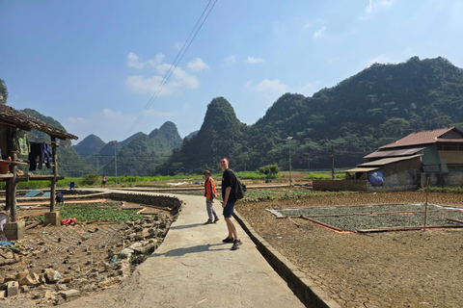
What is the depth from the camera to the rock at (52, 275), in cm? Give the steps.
Opposite edges: (44, 276), (61, 276)
Actual span across the line of sight: about 34.1 cm
Span in the image = 61 - 44 = 17 px
Focal length: about 270 px
Depth = focal length * actual span / span in the image = 270 * 34.1 / 17 = 541.6 cm
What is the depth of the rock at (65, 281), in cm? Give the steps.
Opposite edges: (59, 282), (73, 279)
Actual span across the line of sight: about 26.9 cm
Span in the image = sqrt((73 - 59)^2 + (282 - 279)^2) = 14 px
Depth = focal length * actual span / span in the image = 270 * 26.9 / 14 = 518.8 cm
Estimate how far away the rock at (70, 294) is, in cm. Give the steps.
Opposite edges: (60, 295), (80, 291)
Actual span across the line of sight: about 28.2 cm
Span in the image = sqrt((80 - 60)^2 + (295 - 291)^2) = 20 px
Depth = focal length * actual span / span in the image = 270 * 28.2 / 20 = 380.7 cm
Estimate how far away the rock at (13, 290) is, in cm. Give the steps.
Opposite edges: (12, 280), (12, 296)
Actual span across the line of sight: about 25.0 cm
Span in the image = 296 - 280 = 16 px
Depth = focal length * actual span / span in the image = 270 * 25.0 / 16 = 421.9 cm
